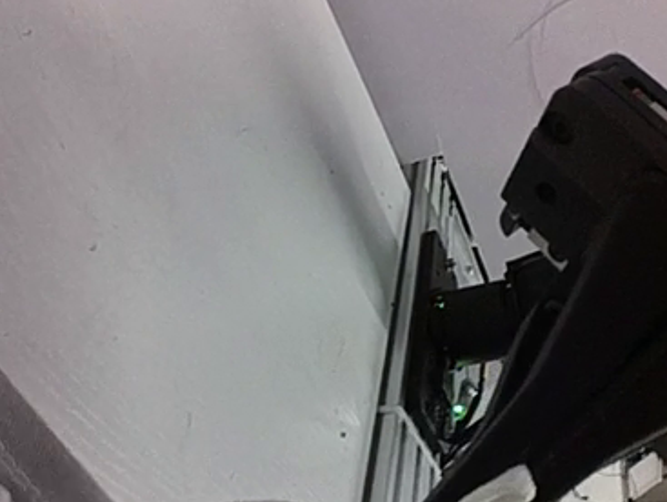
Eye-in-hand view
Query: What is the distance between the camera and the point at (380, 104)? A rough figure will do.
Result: The z-distance from the camera to the point at (380, 104) is 58 cm.
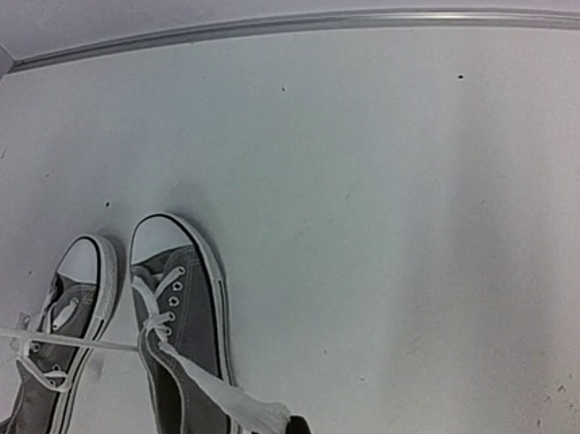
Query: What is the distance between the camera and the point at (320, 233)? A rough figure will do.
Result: The z-distance from the camera to the point at (320, 233) is 45 cm.
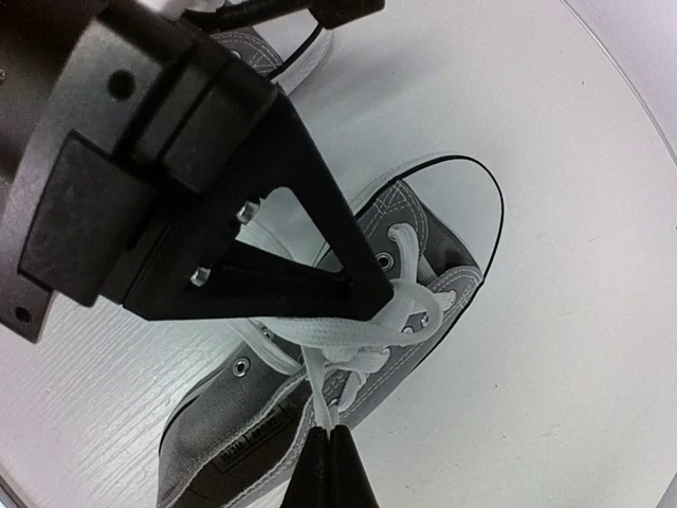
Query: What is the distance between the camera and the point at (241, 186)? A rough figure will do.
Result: The z-distance from the camera to the point at (241, 186) is 8 cm.
